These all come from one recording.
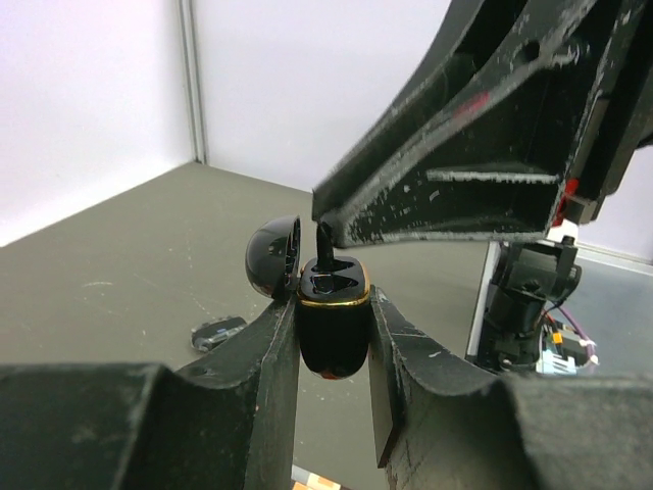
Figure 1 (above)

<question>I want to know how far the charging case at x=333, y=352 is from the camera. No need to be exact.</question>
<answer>Looks like 12cm.</answer>
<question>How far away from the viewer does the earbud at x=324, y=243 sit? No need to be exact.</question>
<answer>It's about 14cm away.</answer>
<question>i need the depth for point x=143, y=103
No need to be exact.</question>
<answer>Close to 83cm.</answer>
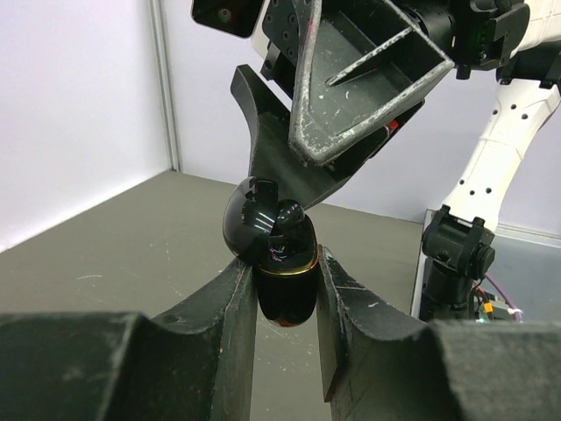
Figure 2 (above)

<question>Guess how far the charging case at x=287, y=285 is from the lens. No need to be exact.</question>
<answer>Around 12cm.</answer>
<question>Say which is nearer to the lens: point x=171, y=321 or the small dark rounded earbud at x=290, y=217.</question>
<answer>Point x=171, y=321 is nearer.</answer>
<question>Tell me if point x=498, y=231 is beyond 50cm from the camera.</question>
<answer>yes</answer>
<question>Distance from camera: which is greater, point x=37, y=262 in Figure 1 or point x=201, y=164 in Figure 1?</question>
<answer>Probably point x=201, y=164 in Figure 1.</answer>
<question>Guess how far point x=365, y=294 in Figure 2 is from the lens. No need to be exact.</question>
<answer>The depth is 9cm.</answer>
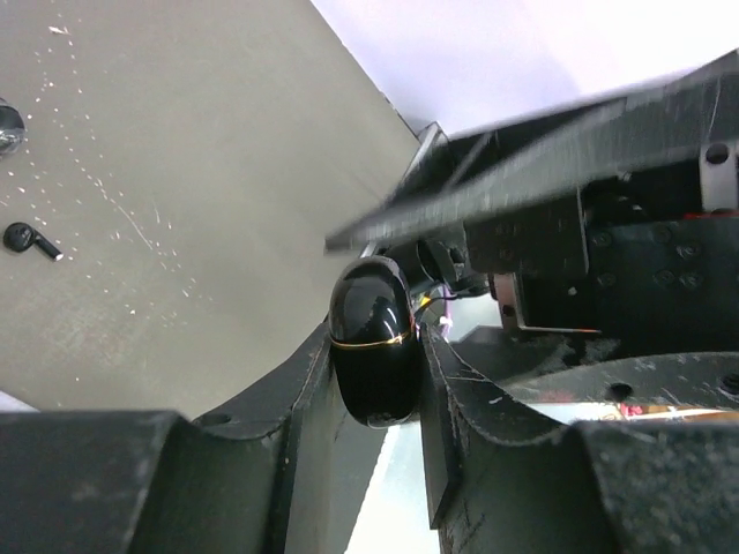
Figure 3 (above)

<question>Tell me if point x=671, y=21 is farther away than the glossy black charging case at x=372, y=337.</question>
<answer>yes</answer>
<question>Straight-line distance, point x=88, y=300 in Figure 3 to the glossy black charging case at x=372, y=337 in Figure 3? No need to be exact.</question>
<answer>I'd say 26cm.</answer>
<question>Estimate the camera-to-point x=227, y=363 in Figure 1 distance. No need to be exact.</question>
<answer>About 8cm from the camera.</answer>
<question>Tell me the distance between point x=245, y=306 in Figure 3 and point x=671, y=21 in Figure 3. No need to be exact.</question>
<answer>It's about 57cm.</answer>
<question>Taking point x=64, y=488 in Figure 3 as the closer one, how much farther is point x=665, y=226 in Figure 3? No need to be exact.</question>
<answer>Approximately 11cm.</answer>
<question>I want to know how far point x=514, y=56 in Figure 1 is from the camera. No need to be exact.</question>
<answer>I'd estimate 12cm.</answer>
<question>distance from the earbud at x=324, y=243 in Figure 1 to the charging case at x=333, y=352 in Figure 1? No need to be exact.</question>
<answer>They're about 4cm apart.</answer>
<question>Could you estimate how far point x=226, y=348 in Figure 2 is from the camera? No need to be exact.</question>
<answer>Looks like 7cm.</answer>
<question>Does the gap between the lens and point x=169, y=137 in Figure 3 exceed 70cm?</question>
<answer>no</answer>
